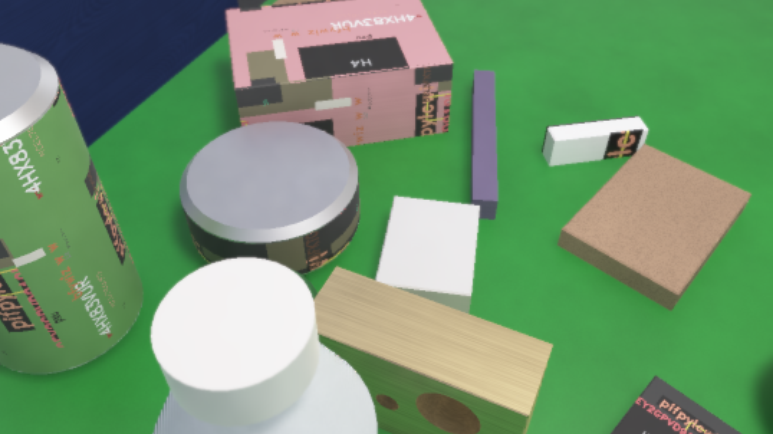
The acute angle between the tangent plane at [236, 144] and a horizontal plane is 0 deg.
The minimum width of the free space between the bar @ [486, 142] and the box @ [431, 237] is 6 mm.
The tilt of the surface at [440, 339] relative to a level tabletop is 0 deg.
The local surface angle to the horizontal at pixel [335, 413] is 66 deg.
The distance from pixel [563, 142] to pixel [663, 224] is 71 mm.
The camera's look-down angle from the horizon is 46 deg.
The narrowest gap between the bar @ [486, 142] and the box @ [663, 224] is 35 mm.
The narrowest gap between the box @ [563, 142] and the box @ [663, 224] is 4 mm.
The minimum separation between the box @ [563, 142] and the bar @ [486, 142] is 28 mm.
